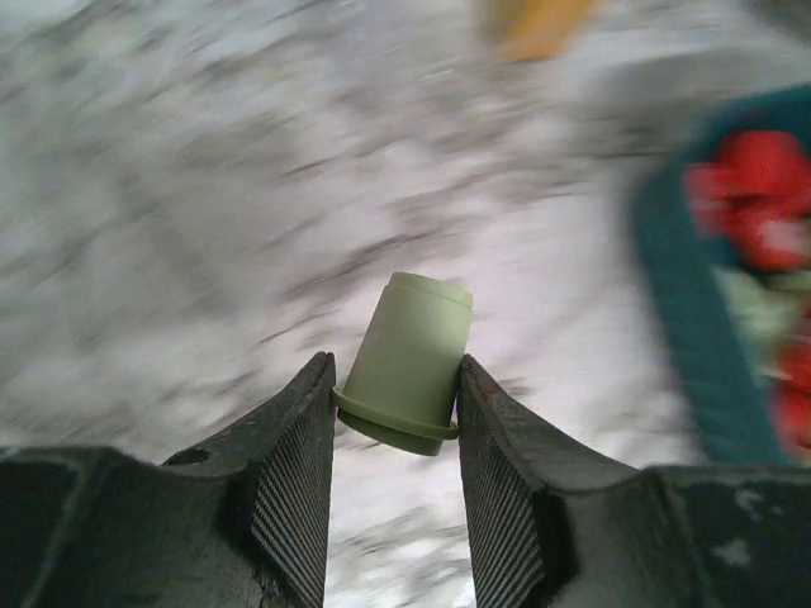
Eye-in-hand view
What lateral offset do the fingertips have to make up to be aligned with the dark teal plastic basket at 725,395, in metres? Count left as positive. -0.165
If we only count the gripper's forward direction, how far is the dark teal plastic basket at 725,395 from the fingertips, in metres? 0.039
